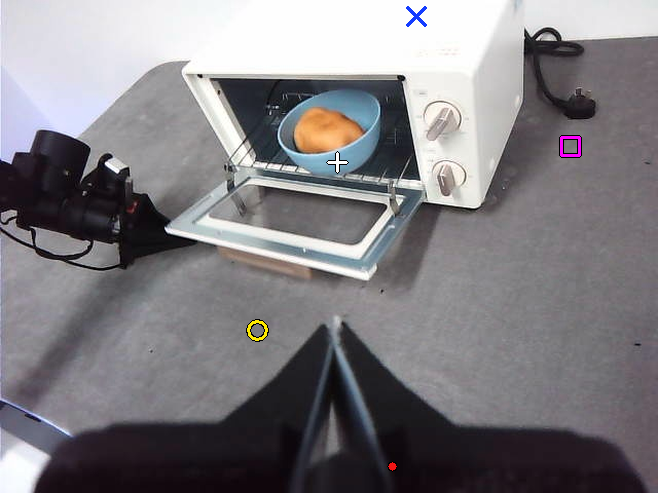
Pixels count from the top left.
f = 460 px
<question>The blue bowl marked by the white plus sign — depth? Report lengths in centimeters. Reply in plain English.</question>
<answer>The camera is 50.5 cm from the blue bowl marked by the white plus sign.</answer>
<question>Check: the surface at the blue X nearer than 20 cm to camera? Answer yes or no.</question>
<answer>No</answer>
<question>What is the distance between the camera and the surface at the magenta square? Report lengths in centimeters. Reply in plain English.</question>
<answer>Approximately 59.6 cm.</answer>
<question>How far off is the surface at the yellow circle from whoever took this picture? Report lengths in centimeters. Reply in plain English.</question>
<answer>Depth: 53.9 cm.</answer>
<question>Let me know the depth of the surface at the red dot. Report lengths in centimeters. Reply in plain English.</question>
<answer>It's about 6.6 cm away.</answer>
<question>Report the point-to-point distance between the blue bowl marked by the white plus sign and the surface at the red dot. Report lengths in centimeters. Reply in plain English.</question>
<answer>I'd say 45.5 cm.</answer>
